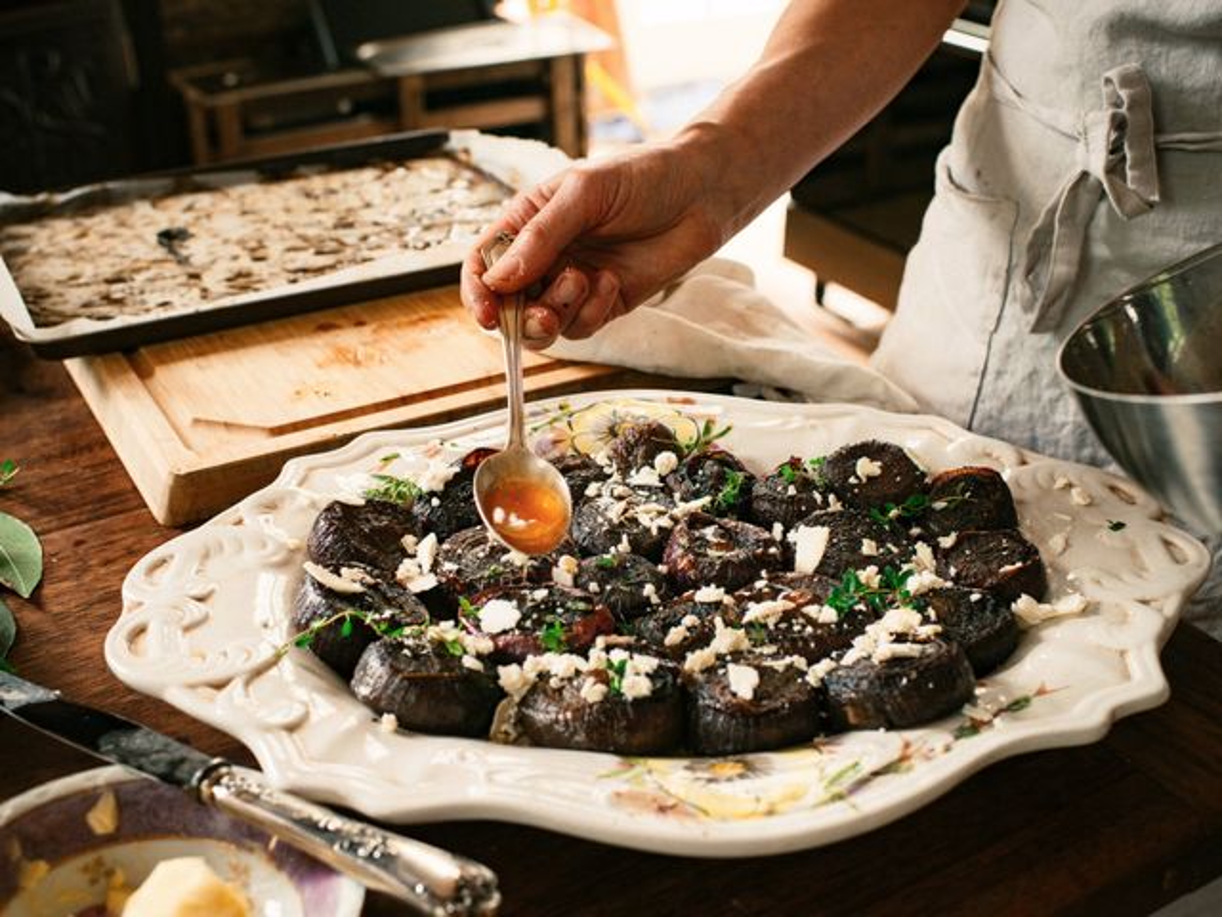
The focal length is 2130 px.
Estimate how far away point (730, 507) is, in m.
0.982
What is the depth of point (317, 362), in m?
1.212
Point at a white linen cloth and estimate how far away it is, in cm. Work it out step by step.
Position in the image: (732, 342)
Edges: (556, 342), (915, 404)
Size in pixels = √((915 - 556)² + (404 - 342)²) = 364 px
Physical size ≈ 20.1 cm
Depth = focal length · physical size / size in pixels = 2130 · 20.1 / 364 = 117.6 cm
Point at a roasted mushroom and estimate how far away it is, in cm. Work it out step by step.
Position in the image: (428, 684)
Edges: (358, 665), (497, 703)
Size in pixels = √((497 - 358)² + (703 - 665)²) = 144 px
Physical size ≈ 5.7 cm
Depth = focal length · physical size / size in pixels = 2130 · 5.7 / 144 = 84.3 cm
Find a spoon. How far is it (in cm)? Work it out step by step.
Position in the image: (516, 467)
Edges: (501, 234), (527, 551)
Size in pixels = √((527 - 501)² + (551 - 234)²) = 318 px
Physical size ≈ 14.4 cm
Depth = focal length · physical size / size in pixels = 2130 · 14.4 / 318 = 96.5 cm
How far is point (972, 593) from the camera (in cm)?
89.2
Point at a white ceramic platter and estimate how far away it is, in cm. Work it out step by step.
Position in the image: (610, 797)
Edges: (113, 667), (1175, 621)
Size in pixels = √((1175 - 113)² + (667 - 621)²) = 1063 px
Physical size ≈ 42.0 cm
Depth = focal length · physical size / size in pixels = 2130 · 42.0 / 1063 = 84.2 cm
